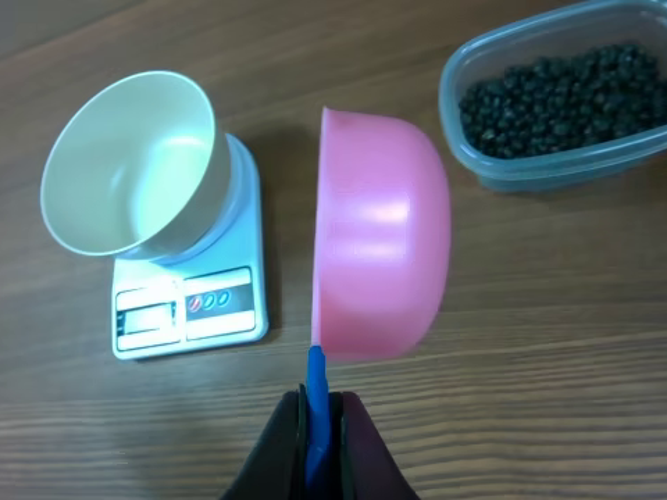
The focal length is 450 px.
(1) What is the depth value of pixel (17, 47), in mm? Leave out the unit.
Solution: 636
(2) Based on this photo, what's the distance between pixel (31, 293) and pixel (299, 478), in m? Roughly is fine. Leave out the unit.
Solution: 0.52
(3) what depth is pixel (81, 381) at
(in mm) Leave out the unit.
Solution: 423
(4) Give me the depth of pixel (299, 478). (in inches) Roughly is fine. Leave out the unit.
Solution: 3
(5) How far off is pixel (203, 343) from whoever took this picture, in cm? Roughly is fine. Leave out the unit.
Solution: 38
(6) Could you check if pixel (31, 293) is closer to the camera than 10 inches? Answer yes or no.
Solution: No
